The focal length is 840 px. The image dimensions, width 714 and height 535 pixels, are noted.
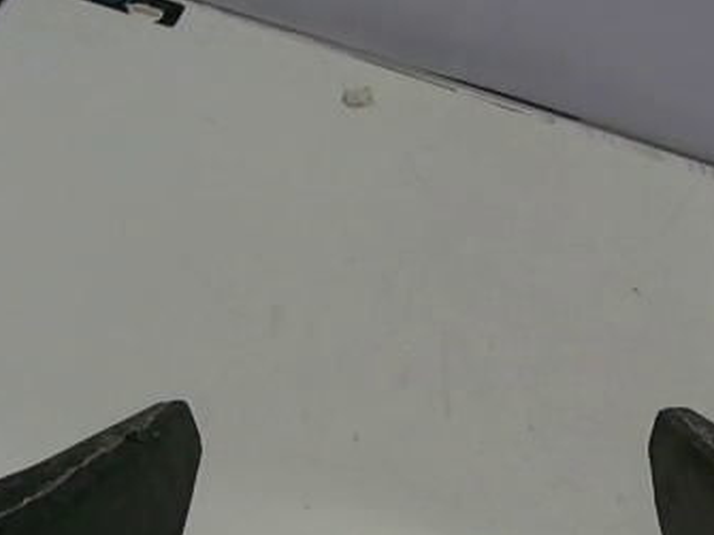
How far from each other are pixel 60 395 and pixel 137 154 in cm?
19.2

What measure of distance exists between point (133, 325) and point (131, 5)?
310mm

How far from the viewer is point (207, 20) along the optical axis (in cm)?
70.4

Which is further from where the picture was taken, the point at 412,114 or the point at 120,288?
the point at 412,114

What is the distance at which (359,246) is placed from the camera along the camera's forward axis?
579 mm

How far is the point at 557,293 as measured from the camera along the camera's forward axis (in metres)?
0.591

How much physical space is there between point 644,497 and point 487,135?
1.068 ft

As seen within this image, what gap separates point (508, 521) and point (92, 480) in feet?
1.288

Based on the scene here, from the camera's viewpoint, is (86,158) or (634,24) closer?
(86,158)

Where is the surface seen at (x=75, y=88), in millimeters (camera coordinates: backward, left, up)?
(-619, 195, 124)

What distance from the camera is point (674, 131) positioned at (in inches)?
29.50

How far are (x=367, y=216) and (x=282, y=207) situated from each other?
0.196 ft

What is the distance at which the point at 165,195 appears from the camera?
1.876 ft

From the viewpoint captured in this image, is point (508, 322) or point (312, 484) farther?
point (508, 322)

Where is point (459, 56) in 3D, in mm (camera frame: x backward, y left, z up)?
(-743, -91, 184)

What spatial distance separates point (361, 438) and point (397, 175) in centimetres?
22.7

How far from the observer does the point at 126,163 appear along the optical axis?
0.583 m

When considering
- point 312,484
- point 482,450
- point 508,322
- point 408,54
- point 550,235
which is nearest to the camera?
point 312,484

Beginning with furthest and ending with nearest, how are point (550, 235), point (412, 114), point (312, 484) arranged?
point (412, 114), point (550, 235), point (312, 484)

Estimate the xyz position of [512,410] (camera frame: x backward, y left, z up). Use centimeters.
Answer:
(-51.7, -9.8, -9.0)

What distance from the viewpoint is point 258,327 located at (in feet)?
1.702

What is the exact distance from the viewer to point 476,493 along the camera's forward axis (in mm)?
474

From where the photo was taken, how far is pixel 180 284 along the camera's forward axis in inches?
20.73
